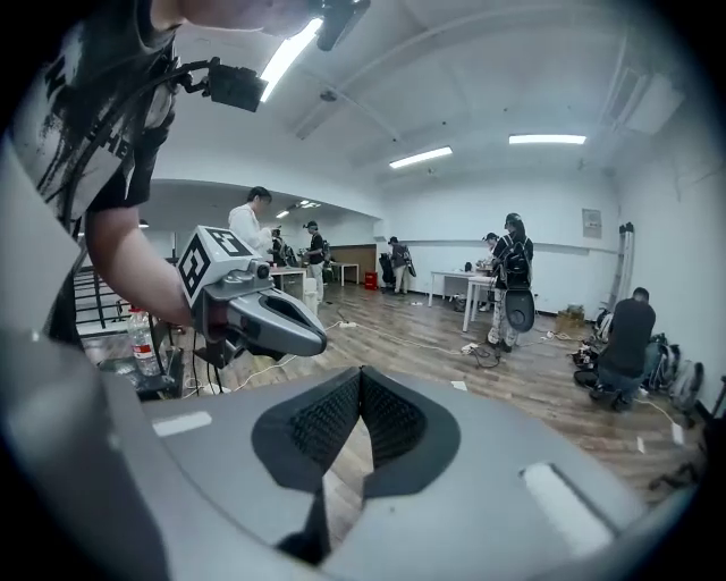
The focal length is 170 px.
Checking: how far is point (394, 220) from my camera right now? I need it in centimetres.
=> That's 485 cm.
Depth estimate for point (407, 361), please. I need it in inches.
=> About 66 in.
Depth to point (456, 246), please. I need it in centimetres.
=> It's about 378 cm away.
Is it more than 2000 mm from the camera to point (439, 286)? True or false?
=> True
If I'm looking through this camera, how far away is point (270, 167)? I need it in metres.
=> About 2.13 m from the camera.
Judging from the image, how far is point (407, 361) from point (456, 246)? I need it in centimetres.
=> 326 cm
